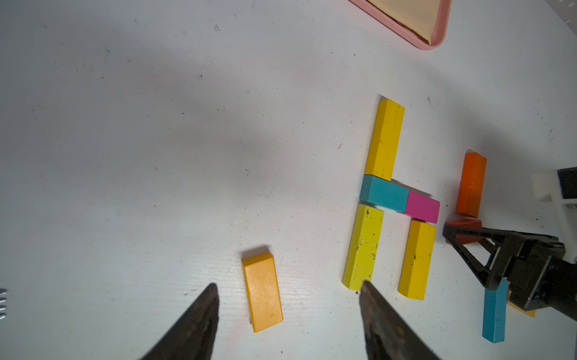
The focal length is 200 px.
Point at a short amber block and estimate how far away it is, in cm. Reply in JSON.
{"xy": [263, 291], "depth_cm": 18.5}
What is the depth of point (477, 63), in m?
0.324
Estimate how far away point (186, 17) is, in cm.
18.0
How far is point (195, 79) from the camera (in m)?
0.182
